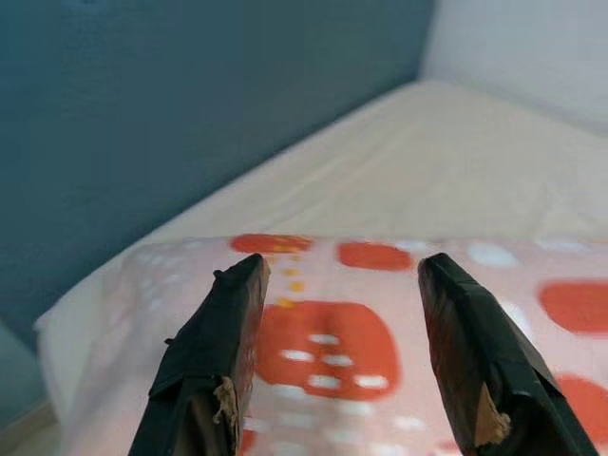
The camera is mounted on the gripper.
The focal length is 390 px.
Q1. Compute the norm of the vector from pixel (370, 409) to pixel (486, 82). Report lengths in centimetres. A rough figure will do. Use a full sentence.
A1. Measured point to point, pixel (370, 409) and pixel (486, 82) are 85 cm apart.

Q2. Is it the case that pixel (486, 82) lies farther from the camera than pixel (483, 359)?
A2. yes

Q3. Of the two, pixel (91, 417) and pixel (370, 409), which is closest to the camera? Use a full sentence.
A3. Of pixel (370, 409) and pixel (91, 417), the one nearer the lens is pixel (370, 409).

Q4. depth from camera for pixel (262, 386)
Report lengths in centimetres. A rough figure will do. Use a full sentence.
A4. In this image, the depth of pixel (262, 386) is roughly 21 cm.

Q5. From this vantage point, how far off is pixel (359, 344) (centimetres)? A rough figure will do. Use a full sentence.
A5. In camera coordinates, pixel (359, 344) has a depth of 22 cm.

